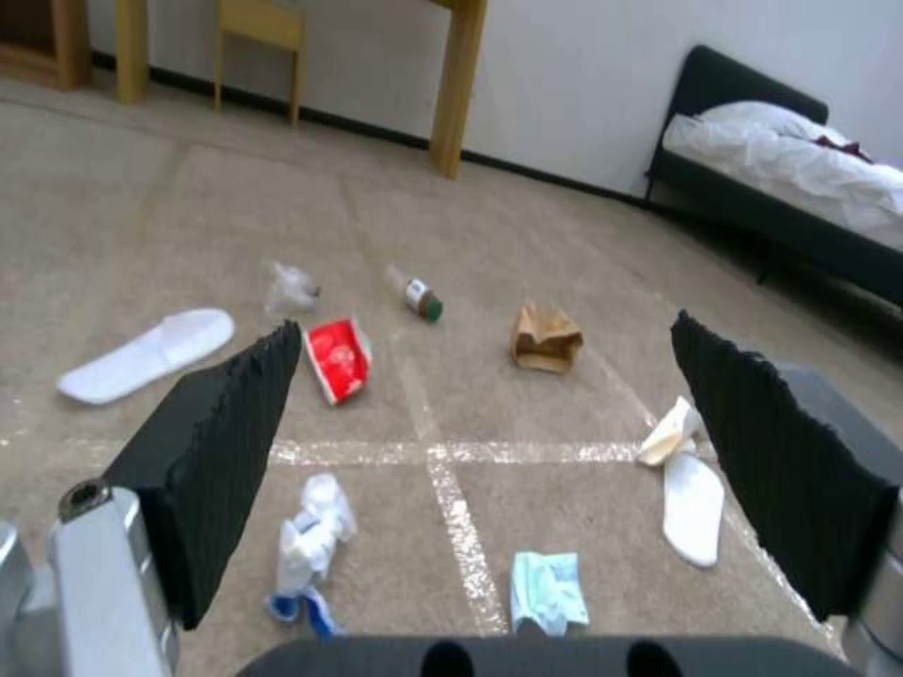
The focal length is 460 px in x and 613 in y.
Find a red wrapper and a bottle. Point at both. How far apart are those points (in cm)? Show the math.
Red wrapper: at (337, 346), depth ≈ 84.3 cm
Bottle: at (409, 288), depth ≈ 109.9 cm
Gap in the image plane ≈ 14.9 cm
Depth gap = 109.9 - 84.3 = 25.6 cm
Distance = √(gap in the image plane² + depth gap²) = √(14.9² + 25.6²) = 29.6 cm
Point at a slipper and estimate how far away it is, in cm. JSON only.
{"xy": [186, 337], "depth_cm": 78.6}
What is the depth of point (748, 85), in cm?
309.9
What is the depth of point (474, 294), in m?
1.29
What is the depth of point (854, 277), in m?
2.10
